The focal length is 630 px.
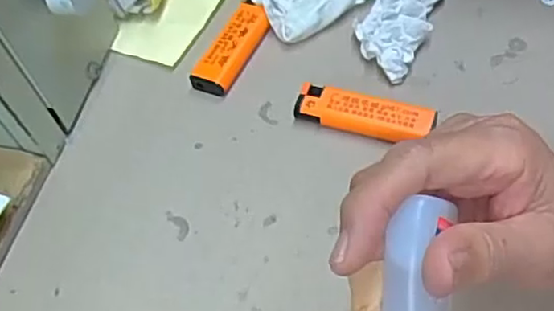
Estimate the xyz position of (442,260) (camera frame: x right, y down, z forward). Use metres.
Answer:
(0.052, 0.033, 0.193)

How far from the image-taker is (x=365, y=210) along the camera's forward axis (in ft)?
0.656

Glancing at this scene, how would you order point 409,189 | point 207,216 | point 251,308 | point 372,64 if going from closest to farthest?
point 409,189 → point 251,308 → point 207,216 → point 372,64

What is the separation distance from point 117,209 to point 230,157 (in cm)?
6.5

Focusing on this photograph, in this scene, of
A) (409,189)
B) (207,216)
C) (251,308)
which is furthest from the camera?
(207,216)

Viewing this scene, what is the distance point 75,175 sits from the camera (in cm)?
37.1

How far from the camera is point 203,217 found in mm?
348

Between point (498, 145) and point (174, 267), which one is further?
point (174, 267)

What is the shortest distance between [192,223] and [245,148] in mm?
54

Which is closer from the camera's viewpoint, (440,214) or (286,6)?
(440,214)

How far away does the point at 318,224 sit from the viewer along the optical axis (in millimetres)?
334

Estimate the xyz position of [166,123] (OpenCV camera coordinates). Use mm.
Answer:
(-64, -19, 390)

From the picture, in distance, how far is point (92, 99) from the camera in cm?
40.1

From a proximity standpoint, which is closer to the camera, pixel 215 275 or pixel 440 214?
pixel 440 214

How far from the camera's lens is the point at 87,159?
1.236ft

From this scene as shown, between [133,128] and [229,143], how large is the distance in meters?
0.059

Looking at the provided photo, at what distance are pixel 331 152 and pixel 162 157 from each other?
0.097 meters

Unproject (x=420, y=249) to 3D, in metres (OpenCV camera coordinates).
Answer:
(0.048, 0.031, 0.207)

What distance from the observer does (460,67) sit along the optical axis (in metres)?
0.380

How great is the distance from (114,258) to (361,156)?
14.0 centimetres

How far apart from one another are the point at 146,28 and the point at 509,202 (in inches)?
11.20

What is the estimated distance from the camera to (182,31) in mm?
420

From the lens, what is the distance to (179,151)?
14.81 inches
